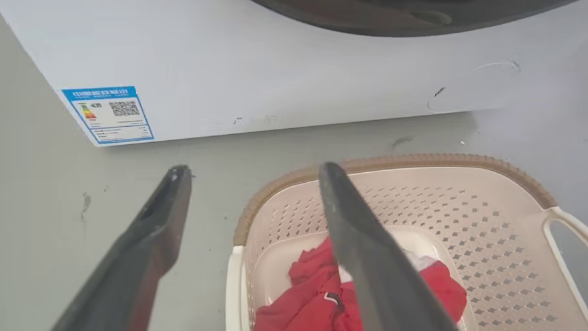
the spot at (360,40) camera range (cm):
35
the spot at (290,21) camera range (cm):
30
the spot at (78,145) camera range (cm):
46
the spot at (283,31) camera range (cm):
32
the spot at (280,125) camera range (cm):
48
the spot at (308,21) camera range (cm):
25
